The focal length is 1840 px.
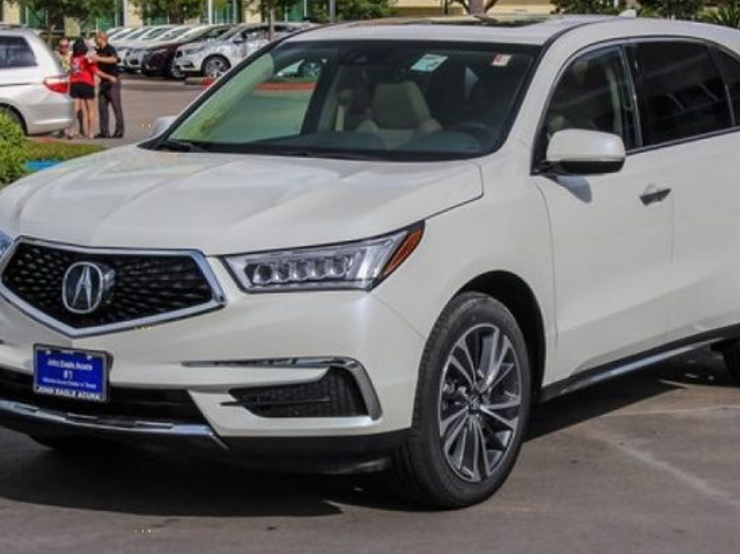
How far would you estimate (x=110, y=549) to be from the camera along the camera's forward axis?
624cm

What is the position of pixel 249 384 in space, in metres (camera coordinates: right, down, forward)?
(-0.40, 0.36, 6.17)

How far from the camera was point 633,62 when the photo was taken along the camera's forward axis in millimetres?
7971

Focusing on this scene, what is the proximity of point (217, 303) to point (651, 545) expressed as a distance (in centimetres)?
170

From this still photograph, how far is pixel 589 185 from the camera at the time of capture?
734cm

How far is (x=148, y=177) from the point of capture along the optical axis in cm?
693

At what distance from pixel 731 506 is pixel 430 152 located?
1.77 meters

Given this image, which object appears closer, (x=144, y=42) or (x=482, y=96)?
(x=482, y=96)

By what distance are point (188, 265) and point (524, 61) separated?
1.95 m

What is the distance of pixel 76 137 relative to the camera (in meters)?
27.9

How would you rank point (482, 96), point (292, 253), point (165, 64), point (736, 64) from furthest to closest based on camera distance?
point (165, 64)
point (736, 64)
point (482, 96)
point (292, 253)

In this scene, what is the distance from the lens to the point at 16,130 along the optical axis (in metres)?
17.8

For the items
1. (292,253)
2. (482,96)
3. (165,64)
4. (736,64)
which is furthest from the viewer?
(165,64)

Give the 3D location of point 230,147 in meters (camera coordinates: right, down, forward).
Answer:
(-0.57, -0.53, 7.52)

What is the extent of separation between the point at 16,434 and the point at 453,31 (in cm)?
255

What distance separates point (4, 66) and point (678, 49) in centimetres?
1647

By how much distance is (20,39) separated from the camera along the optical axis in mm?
23689

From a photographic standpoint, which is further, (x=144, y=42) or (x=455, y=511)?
(x=144, y=42)

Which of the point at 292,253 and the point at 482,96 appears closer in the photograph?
the point at 292,253

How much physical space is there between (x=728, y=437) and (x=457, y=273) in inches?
82.5

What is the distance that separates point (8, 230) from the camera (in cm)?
671

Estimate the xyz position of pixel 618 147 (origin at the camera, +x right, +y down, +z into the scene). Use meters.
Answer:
(0.96, -0.50, 7.07)

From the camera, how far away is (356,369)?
617 cm
